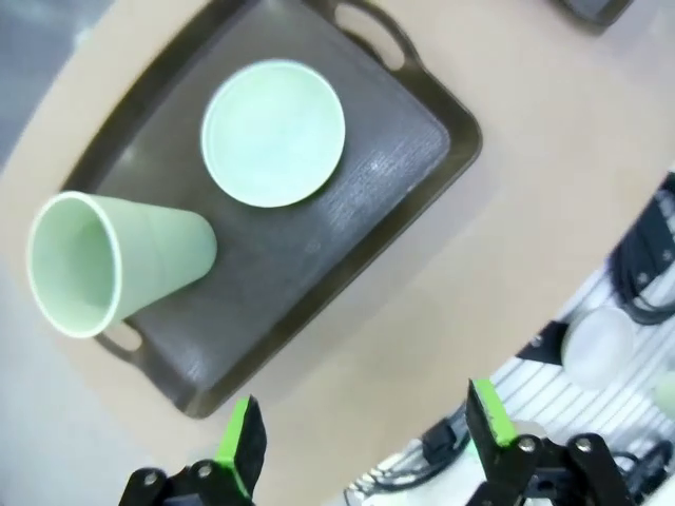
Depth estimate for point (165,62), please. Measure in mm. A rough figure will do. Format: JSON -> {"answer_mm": 319}
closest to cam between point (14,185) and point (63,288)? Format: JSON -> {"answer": "point (63,288)"}
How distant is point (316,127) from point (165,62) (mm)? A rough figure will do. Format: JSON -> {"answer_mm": 179}
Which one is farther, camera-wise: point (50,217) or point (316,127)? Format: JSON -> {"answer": "point (316,127)"}
